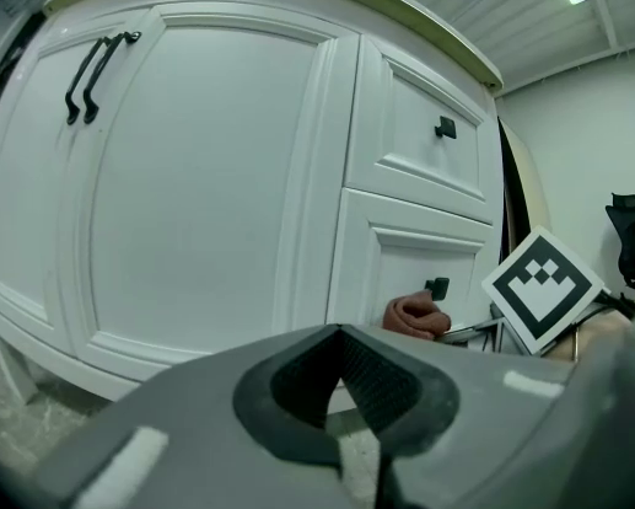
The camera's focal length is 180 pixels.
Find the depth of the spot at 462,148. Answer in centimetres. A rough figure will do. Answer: 21 cm.
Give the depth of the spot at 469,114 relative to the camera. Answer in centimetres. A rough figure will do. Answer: 20 cm.
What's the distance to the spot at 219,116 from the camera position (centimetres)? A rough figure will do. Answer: 13 cm.
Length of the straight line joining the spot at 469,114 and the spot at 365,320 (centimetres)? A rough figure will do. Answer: 37 cm.
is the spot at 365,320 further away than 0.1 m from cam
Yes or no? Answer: Yes.
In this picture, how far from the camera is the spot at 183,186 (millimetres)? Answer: 136 mm.
